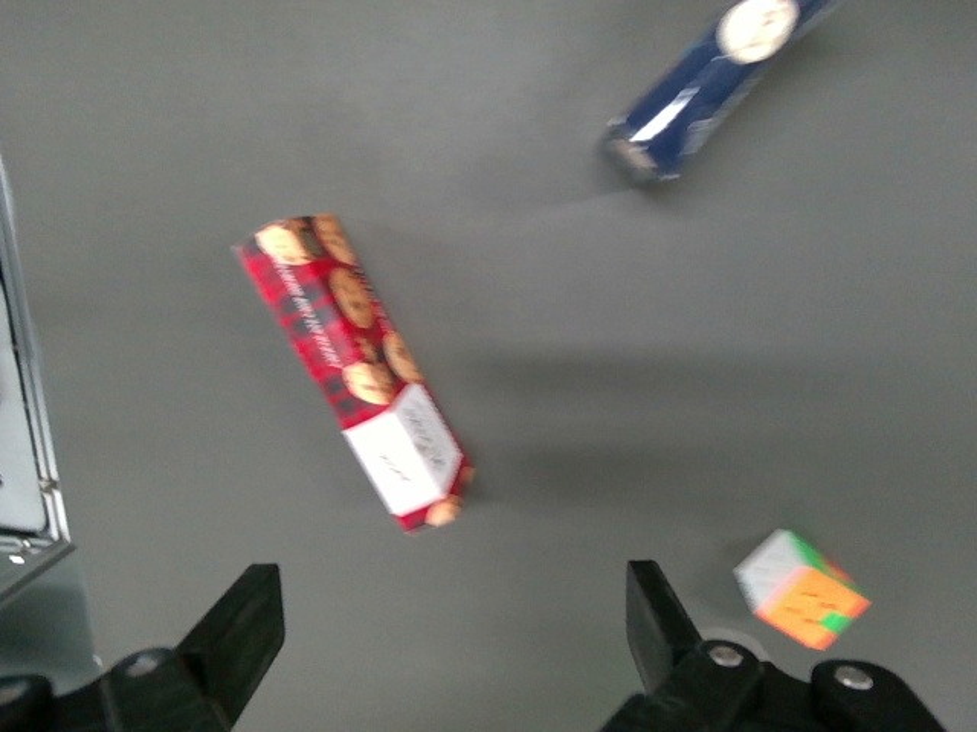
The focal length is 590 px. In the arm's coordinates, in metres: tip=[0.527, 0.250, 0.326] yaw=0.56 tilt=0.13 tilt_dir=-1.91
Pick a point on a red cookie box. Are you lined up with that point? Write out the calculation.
Red cookie box: pixel (353, 371)
Where the gripper would land: (515, 341)
Gap right in the picture ≈ -0.107 m
Gap up in the picture ≈ -0.006 m
Picture right, in the arm's axes = (cos(yaw), sin(yaw)) = (cos(0.56), sin(0.56)) = (0.847, 0.531)
Picture up, in the arm's axes = (-sin(yaw), cos(yaw)) = (-0.531, 0.847)
Move = gap right * picture right + gap up * picture up = -0.107 * (0.847, 0.531) + (-0.006) * (-0.531, 0.847) = (-0.087, -0.062) m
Target = tip + move = (0.527, 0.250) + (-0.087, -0.062) = (0.440, 0.188) m
Length of the move = sqrt((-0.087)^2 + (-0.062)^2) = 0.107 m
Lined up (within 0.02 m)? 0.107 >= 0.02, so no
